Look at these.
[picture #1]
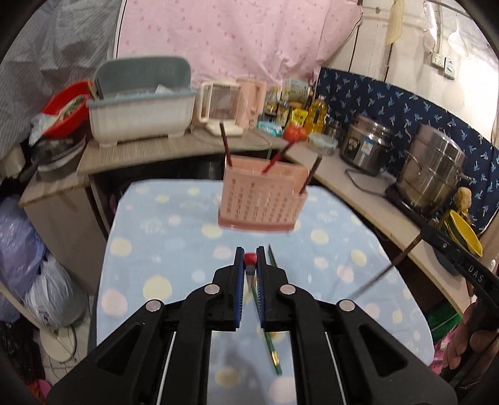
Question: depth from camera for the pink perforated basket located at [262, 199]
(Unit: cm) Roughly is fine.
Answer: The pink perforated basket located at [262, 199] sits about 39cm away.

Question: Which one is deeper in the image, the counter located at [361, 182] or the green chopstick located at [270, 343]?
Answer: That's the counter.

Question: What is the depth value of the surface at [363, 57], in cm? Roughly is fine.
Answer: Roughly 85cm.

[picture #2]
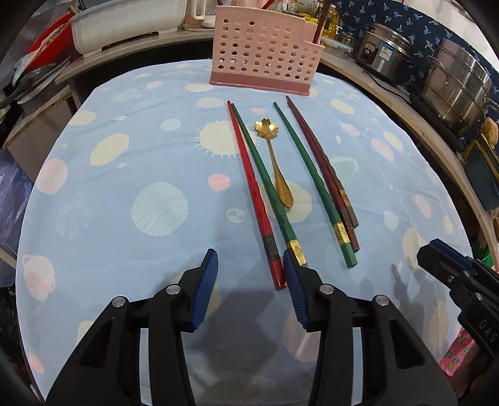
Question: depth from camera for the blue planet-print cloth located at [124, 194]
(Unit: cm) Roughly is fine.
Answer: Maybe 14cm.

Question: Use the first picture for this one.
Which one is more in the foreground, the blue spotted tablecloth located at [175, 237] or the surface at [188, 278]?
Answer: Going with the surface at [188, 278].

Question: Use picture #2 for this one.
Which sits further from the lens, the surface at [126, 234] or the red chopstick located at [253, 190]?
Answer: Looks like the red chopstick located at [253, 190].

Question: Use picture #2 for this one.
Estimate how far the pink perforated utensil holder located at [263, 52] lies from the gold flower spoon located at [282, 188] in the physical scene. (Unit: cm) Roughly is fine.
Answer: I'd say 23cm.

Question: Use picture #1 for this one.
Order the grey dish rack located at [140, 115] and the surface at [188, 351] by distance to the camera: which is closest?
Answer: Going with the surface at [188, 351].

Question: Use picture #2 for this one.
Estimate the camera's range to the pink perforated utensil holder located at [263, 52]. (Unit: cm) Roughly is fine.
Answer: About 23cm.

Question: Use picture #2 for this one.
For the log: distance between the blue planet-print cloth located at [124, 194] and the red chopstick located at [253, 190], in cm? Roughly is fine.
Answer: That's roughly 11cm.

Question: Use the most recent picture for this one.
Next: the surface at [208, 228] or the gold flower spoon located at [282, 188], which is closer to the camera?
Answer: Looks like the surface at [208, 228].

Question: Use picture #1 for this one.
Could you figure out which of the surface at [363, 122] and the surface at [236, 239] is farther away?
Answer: The surface at [363, 122] is deeper.

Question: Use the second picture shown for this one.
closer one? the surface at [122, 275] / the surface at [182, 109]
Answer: I'd say the surface at [122, 275].

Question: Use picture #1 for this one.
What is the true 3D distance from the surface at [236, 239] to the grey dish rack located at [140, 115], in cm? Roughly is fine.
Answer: Roughly 50cm.

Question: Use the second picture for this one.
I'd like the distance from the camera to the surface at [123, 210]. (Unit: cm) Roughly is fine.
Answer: Depth: 13cm.

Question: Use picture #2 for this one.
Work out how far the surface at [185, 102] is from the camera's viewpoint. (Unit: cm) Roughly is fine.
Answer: Approximately 23cm.

